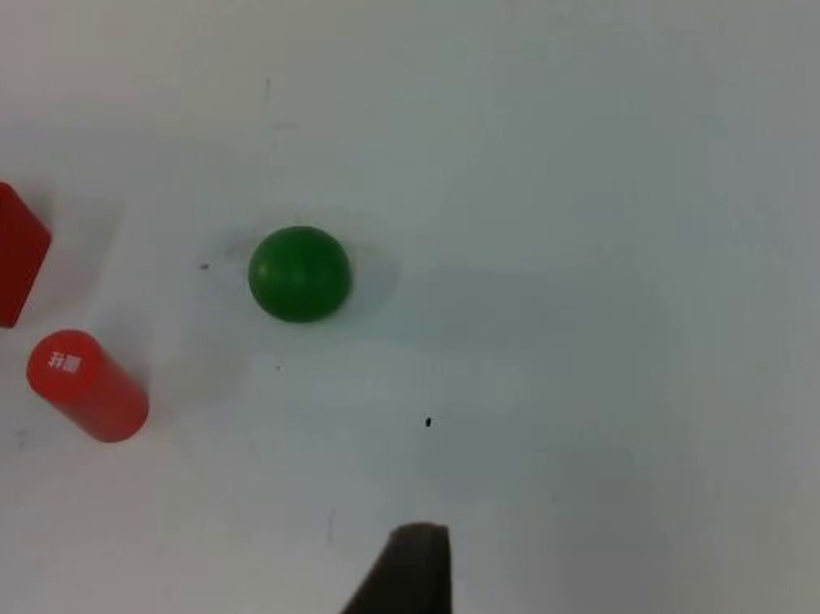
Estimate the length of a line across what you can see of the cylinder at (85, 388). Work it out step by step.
Actual size: about 2.7 cm
Opposite edges: (63, 412), (113, 361)
Size in pixels = sqrt((113 - 63)^2 + (412 - 361)^2) = 71 px
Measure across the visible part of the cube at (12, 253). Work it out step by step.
Actual size: about 6.4 cm
Opposite edges: (12, 188), (12, 326)
Size in pixels = 326 - 188 = 138 px
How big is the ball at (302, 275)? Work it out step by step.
Actual size: about 4.5 cm
Opposite edges: (248, 275), (352, 275)
Size in pixels = 352 - 248 = 104 px
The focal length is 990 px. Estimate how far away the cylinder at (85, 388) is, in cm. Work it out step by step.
Depth = focal length * actual size / size in pixels = 990 * 2.7 / 71 = 37.6 cm
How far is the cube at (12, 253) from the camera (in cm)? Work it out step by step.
Depth = focal length * actual size / size in pixels = 990 * 6.4 / 138 = 45.9 cm
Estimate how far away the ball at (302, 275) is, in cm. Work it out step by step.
Depth = focal length * actual size / size in pixels = 990 * 4.5 / 104 = 42.8 cm
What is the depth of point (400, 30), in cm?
53.6
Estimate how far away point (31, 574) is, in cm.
41.5
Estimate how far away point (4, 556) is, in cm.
41.8
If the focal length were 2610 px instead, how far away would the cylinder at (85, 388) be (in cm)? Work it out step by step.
Depth = focal length * actual size / size in pixels = 2610 * 2.7 / 71 = 99.3 cm
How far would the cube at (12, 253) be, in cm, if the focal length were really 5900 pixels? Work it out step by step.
Depth = focal length * actual size / size in pixels = 5900 * 6.4 / 138 = 273.6 cm
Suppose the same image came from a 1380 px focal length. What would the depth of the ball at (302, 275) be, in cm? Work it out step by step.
Depth = focal length * actual size / size in pixels = 1380 * 4.5 / 104 = 59.7 cm
